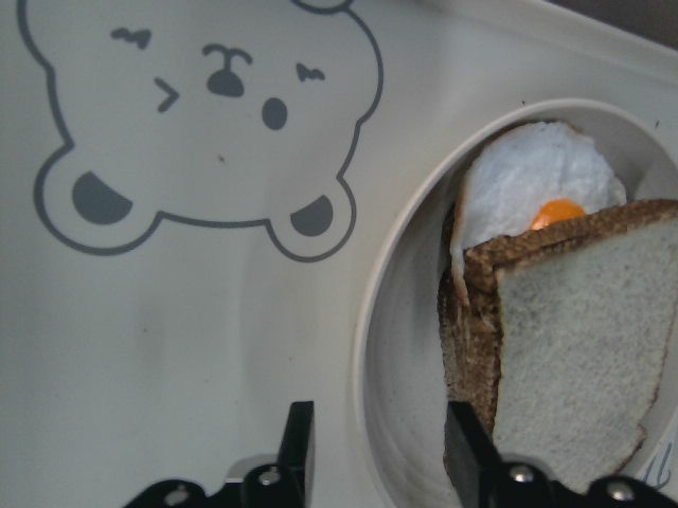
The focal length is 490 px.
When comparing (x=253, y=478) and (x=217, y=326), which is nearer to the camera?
(x=253, y=478)

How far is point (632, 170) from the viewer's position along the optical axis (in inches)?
9.05

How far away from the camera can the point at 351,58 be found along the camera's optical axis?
182 millimetres

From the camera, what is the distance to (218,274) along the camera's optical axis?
0.175 m

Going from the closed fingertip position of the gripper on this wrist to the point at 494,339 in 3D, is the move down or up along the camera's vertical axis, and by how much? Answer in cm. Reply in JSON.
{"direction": "up", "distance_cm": 2.8}

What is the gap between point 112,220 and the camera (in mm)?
158

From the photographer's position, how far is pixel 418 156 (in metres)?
0.201

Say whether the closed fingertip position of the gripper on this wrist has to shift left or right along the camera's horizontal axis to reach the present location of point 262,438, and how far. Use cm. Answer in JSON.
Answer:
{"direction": "left", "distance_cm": 4.4}

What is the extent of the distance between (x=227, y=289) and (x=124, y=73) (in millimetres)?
78

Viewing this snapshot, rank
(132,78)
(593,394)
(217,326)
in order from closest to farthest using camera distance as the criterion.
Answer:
1. (132,78)
2. (217,326)
3. (593,394)

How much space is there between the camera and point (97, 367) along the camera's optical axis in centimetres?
16.3

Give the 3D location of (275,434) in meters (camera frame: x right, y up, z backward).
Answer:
(-0.026, -0.071, -0.195)

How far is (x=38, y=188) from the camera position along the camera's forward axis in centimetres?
14.8

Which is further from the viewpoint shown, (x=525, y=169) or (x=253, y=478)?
(x=525, y=169)

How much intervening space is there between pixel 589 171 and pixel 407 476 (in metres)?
0.156

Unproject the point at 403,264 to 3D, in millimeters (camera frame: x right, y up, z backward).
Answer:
(26, -3, -205)

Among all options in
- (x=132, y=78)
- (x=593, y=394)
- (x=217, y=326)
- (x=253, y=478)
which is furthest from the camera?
(x=593, y=394)

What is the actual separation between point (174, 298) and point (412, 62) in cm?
12.6

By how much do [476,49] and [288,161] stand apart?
93 millimetres

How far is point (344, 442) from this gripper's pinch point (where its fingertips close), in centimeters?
5.5

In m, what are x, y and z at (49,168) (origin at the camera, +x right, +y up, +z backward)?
(-0.088, 0.026, -0.148)

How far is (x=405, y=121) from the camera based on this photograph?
0.195 m

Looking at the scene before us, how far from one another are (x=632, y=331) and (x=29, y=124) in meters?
0.232

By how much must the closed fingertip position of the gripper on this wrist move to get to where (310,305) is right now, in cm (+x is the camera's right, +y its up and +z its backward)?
(-2.5, 3.8, -3.2)

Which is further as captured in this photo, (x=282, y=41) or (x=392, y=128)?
(x=392, y=128)

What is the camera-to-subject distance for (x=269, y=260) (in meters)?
0.182
